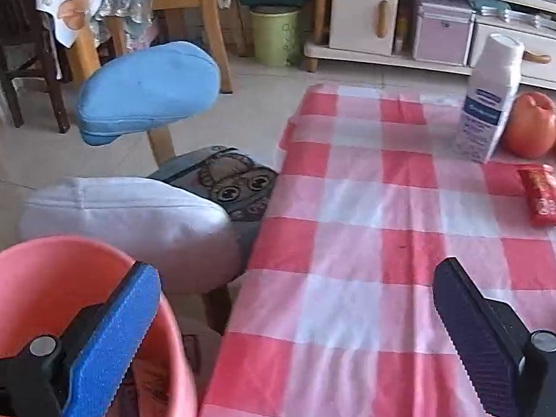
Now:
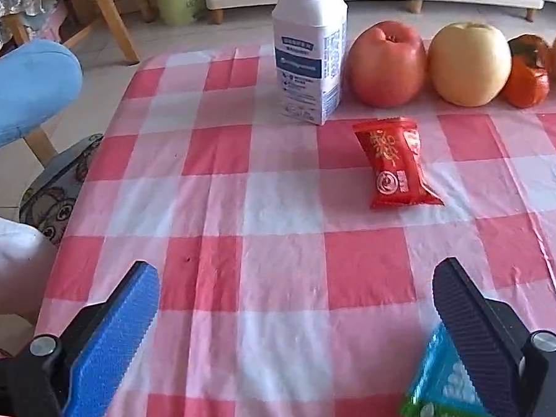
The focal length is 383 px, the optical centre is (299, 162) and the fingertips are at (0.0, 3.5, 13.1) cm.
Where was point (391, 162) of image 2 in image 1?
[545, 193]
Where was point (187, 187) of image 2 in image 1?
[390, 193]
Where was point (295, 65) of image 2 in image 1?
[480, 112]
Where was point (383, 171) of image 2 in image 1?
[541, 198]
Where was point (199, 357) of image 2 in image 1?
[423, 322]
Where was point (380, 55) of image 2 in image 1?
[532, 116]
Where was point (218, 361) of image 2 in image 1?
[438, 325]
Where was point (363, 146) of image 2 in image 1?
[522, 180]
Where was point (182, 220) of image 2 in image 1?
[390, 217]
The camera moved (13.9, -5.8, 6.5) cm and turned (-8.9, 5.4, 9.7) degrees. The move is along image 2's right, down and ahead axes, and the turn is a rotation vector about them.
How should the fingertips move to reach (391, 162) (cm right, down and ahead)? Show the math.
Same point in image 1: (545, 193)
Lens distortion: too large to triangulate
Depth ≈ 26.7 cm
Right of the camera ≈ 6.6 cm
Down from the camera ≈ 0.0 cm
From the fingertips = (right, down, depth) − fingertips = (6.6, 0.0, 26.7) − (0.0, 3.5, 13.1) = (6.6, -3.5, 13.6) cm
Is that point where the fingertips would close? no
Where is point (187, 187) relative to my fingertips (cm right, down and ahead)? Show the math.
Same point in image 1: (390, 193)
Lens distortion: small
With the camera's turn undone = (390, 193) rotated by (8.9, -5.4, -9.7) degrees = (352, 121)
Parallax in x = 352 − 187 = 165 px
Pixels from centre = 352 − 299 = 53 px
Depth = (focal length × move right − pixels from centre × move ahead) ÷ parallax = (383 × 13.9 − 53 × 6.5) ÷ 165 = (5323.7 − 344.5) ÷ 165 = 4979.2 ÷ 165 = 30.2 cm
Right of the camera ≈ -9.1 cm
Down from the camera ≈ 2.1 cm
From the fingertips = (right, down, depth) − fingertips = (-9.1, 2.1, 30.2) − (0.0, 3.5, 13.1) = (-9.1, -1.4, 17.1) cm
Is that point where the fingertips would close? no
